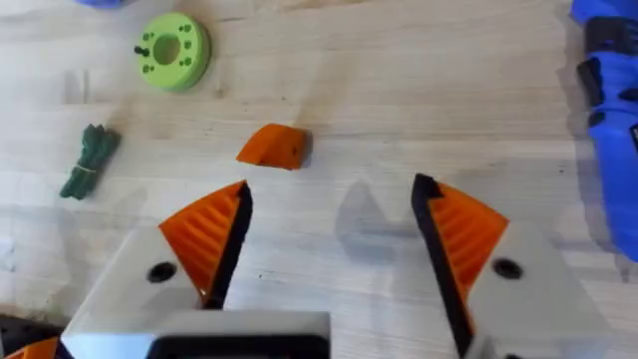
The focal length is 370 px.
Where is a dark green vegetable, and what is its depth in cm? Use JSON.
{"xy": [87, 159], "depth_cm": 43.5}
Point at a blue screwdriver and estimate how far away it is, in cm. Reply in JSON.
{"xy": [608, 110], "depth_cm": 26.9}
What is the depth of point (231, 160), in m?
0.40
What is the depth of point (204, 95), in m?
0.42
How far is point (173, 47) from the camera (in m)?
0.43
